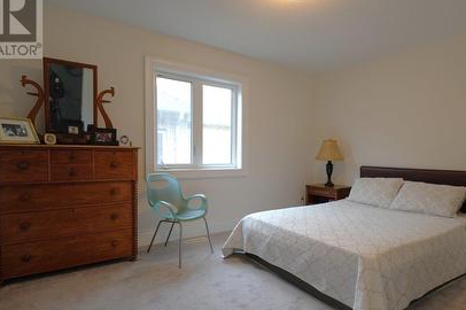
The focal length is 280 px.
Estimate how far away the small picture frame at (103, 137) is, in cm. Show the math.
Opposite edges: (89, 136), (117, 137)
Actual span ~ 25.9 cm
Span in the image = sqrt((117 - 89)**2 + (137 - 136)**2) = 28 px
Depth = focal length * actual span / span in the image = 280 * 25.9 / 28 = 259.0 cm
